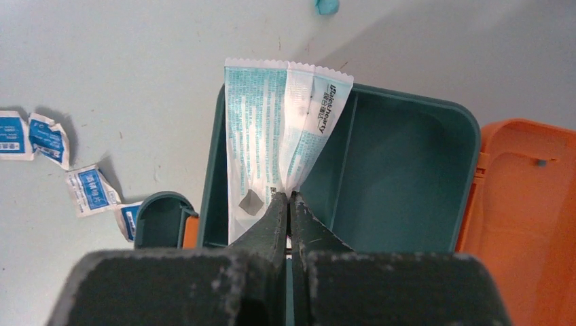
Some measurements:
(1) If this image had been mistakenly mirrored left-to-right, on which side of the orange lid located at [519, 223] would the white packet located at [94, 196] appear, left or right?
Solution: right
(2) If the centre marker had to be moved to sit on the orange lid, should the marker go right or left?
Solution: right
